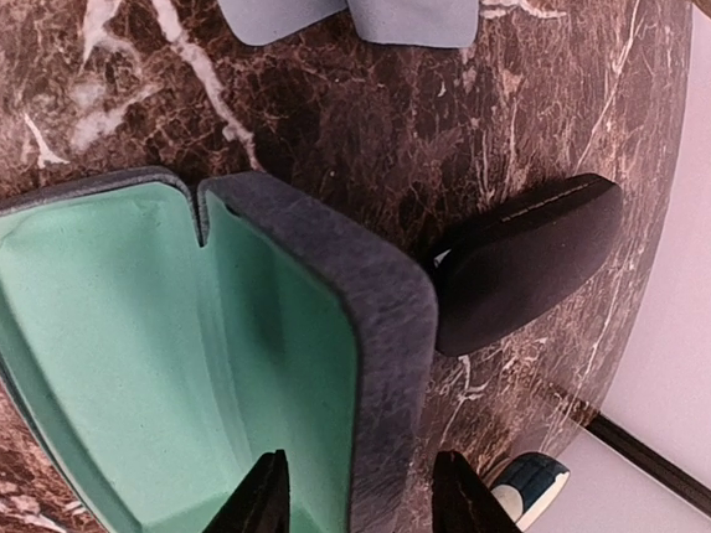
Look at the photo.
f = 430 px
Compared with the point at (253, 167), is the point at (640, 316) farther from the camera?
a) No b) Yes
b) Yes
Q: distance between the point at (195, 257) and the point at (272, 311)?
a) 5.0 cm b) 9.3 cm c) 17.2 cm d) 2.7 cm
a) 5.0 cm
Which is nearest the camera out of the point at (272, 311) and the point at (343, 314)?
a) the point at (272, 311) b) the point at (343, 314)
b) the point at (343, 314)
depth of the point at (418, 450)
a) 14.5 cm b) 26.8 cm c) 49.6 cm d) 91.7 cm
b) 26.8 cm
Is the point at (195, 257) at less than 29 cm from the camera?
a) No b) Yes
b) Yes
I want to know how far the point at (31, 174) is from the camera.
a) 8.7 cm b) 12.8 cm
a) 8.7 cm
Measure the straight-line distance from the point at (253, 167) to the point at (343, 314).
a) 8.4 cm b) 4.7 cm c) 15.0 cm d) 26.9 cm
a) 8.4 cm
